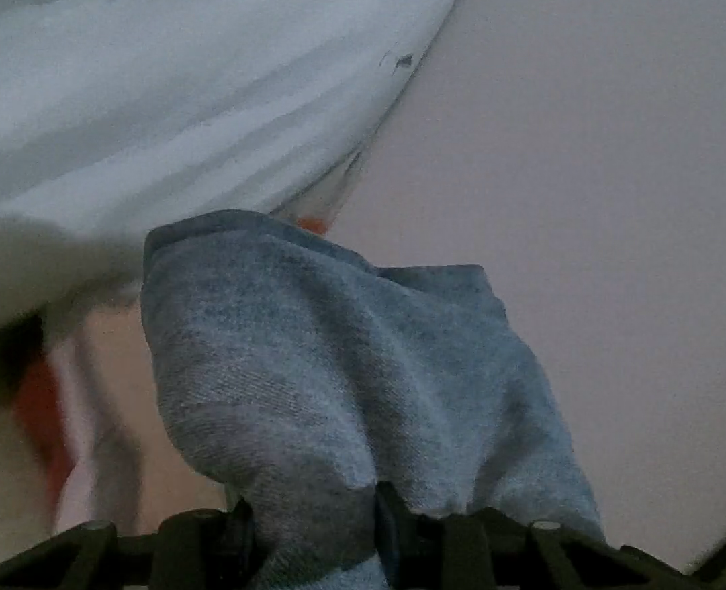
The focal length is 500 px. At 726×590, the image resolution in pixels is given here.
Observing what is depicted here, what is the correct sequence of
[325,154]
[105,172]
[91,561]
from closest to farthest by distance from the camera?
[91,561] → [105,172] → [325,154]

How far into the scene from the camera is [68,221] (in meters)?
0.33

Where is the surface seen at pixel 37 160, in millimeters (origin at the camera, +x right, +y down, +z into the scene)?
(-210, -97, 270)

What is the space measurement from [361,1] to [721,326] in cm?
41.4

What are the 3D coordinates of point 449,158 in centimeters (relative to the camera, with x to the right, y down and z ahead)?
(8.5, -13.4, 47.0)

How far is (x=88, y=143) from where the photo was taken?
29.1 cm

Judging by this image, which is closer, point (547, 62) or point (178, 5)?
point (178, 5)

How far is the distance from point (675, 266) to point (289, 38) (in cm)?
37.2

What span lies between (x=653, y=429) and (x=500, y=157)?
28.7 centimetres

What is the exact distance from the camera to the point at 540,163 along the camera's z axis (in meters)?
0.43

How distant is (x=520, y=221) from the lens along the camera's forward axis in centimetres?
44.2

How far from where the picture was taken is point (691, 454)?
14.51 inches

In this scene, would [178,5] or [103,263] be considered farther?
[103,263]

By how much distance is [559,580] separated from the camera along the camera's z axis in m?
0.07

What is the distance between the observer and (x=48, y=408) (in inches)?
13.86

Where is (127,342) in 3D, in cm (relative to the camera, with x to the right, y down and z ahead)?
(-16.4, 3.0, 32.1)

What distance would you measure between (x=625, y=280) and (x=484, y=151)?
17.7 centimetres

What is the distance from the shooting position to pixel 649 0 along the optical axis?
381 mm

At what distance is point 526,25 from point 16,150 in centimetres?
46.1

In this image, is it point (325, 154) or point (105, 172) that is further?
point (325, 154)

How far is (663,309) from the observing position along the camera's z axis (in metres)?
0.39

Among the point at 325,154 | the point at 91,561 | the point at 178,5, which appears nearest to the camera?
the point at 91,561

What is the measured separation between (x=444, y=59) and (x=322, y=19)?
0.17 m
